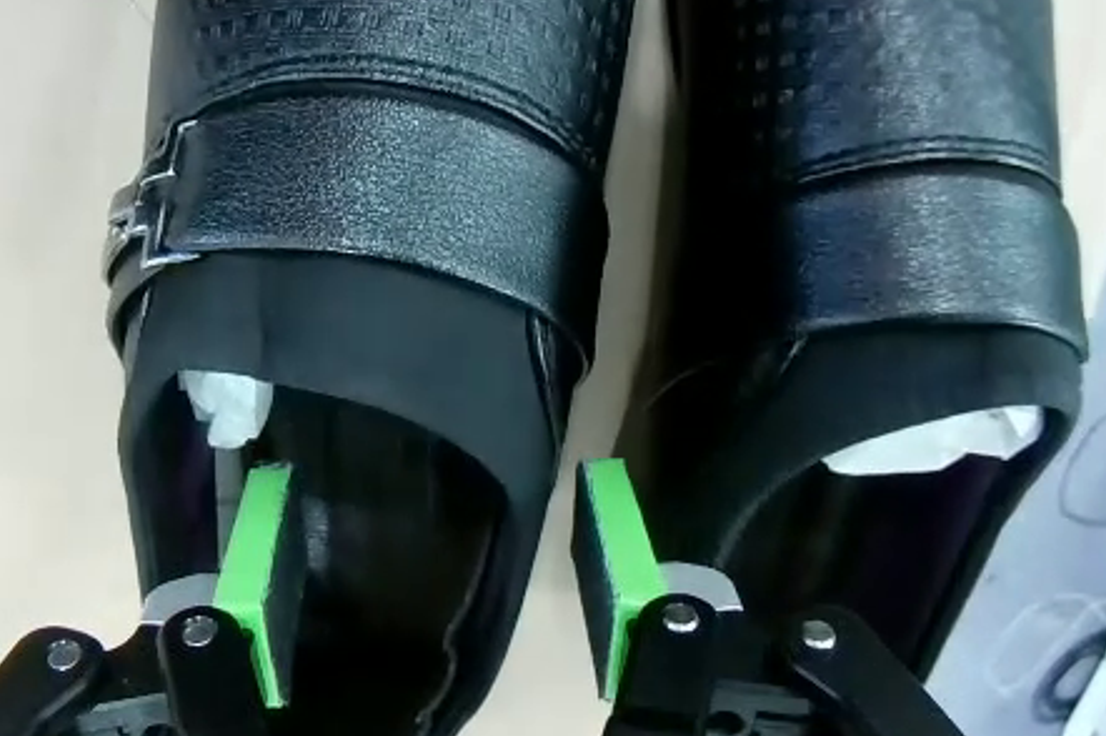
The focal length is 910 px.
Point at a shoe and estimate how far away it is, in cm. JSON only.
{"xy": [359, 251], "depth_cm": 11.2}
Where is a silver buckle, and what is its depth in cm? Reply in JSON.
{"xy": [141, 206], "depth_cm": 12.7}
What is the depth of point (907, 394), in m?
0.111
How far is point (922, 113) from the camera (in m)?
0.121
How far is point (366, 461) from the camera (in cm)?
14.3
